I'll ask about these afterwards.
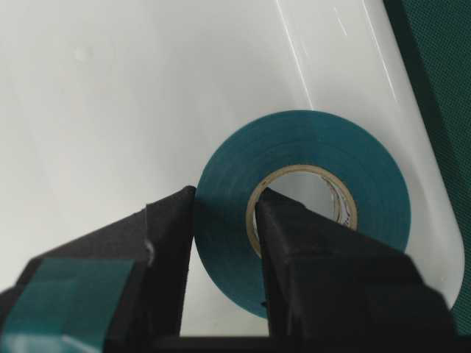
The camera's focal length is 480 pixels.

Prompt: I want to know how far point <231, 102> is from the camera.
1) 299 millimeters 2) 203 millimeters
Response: 2)

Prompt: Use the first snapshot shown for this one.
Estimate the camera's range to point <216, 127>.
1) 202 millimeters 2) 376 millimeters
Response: 1)

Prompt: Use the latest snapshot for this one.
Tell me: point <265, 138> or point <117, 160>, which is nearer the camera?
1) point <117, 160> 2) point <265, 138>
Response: 2)

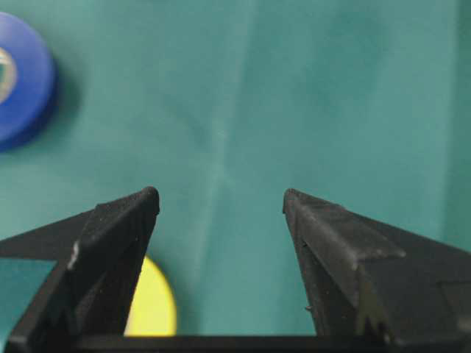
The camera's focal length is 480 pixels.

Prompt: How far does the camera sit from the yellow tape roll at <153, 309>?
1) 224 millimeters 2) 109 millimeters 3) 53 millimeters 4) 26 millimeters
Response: 1)

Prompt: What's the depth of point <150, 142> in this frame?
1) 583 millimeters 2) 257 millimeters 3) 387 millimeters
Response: 2)

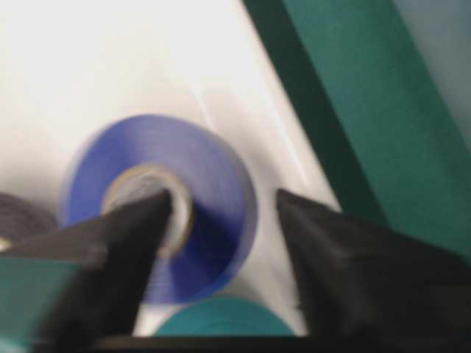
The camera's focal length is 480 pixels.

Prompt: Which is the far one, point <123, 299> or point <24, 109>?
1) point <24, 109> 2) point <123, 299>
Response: 1)

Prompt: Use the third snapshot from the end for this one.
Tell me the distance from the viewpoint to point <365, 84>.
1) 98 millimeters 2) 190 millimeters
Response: 2)

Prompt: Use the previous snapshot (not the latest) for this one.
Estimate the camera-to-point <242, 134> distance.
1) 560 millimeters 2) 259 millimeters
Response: 2)

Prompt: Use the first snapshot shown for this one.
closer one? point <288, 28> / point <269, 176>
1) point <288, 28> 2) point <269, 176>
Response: 2)

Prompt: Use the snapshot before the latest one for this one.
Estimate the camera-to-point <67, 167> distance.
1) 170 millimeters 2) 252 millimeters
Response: 2)

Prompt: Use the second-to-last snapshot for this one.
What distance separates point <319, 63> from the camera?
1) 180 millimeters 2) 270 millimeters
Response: 2)

